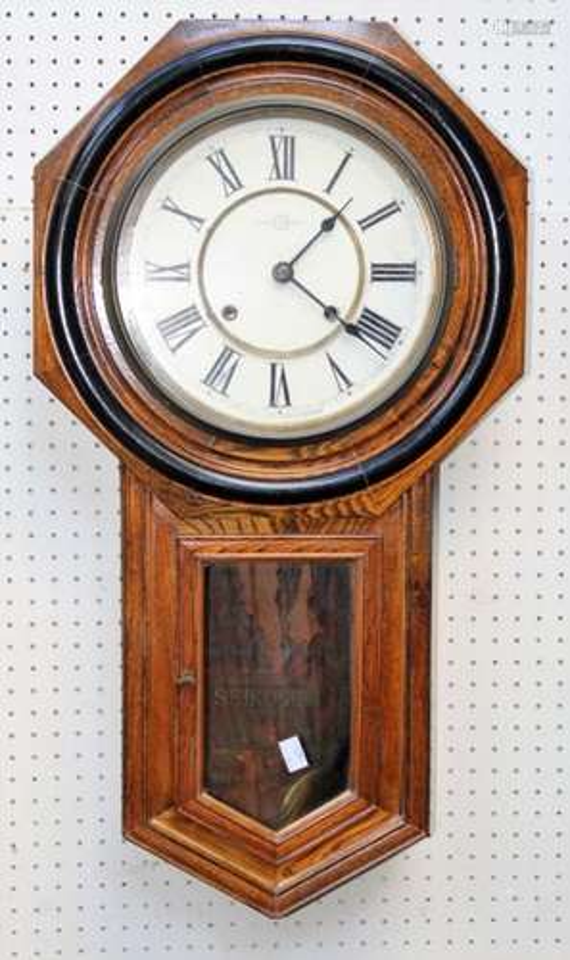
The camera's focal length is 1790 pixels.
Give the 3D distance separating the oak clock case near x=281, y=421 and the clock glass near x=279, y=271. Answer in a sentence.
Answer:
In the real scene, the oak clock case near x=281, y=421 and the clock glass near x=279, y=271 are separated by 0.12 metres, point to point.
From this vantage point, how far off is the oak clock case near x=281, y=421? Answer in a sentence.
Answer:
The photo places the oak clock case near x=281, y=421 at a depth of 1.44 metres.
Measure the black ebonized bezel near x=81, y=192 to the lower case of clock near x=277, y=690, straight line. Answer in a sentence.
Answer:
Between the black ebonized bezel near x=81, y=192 and the lower case of clock near x=277, y=690, the distance is 0.43 metres.
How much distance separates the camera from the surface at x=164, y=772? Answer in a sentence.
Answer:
The camera is separated from the surface at x=164, y=772 by 1.45 metres.
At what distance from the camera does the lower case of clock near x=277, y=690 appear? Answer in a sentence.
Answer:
The lower case of clock near x=277, y=690 sits 1.46 metres from the camera.
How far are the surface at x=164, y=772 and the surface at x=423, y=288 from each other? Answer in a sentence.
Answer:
The surface at x=423, y=288 lies at a distance from the surface at x=164, y=772 of about 0.44 metres.
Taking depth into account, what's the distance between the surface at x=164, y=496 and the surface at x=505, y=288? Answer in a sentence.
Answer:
The distance separating the surface at x=164, y=496 and the surface at x=505, y=288 is roughly 0.32 metres.
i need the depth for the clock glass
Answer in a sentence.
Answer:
From the lens, the clock glass is about 1.43 metres away.
